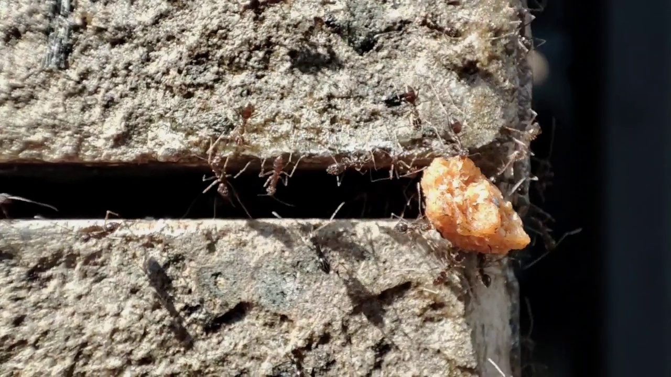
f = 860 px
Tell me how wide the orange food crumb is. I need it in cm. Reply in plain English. I'd estimate 0.8cm.
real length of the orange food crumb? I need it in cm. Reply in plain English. 1.4cm or so.
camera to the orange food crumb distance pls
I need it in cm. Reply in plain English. Looks like 9.5cm.
